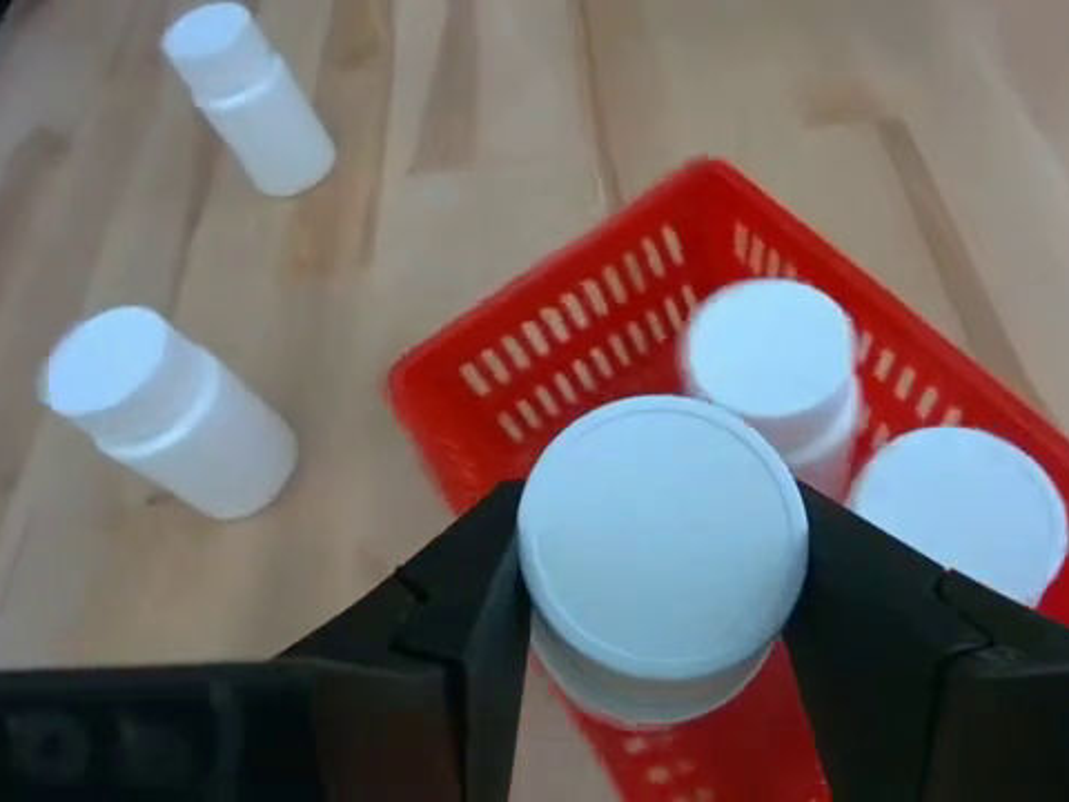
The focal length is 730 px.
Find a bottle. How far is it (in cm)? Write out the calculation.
Location: (248, 96)
Opposite edges: (213, 125), (289, 71)
Apparent span = sqrt((289 - 213)**2 + (125 - 71)**2) = 93 px
Real span ~ 3.8 cm
Depth = focal length * real span / apparent span = 730 * 3.8 / 93 = 29.8 cm
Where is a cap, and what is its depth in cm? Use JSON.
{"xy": [954, 491], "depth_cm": 13.6}
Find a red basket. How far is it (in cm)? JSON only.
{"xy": [560, 348], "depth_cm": 21.9}
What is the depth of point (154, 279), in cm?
31.1
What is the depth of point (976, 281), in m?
0.243
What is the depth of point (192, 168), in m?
0.348
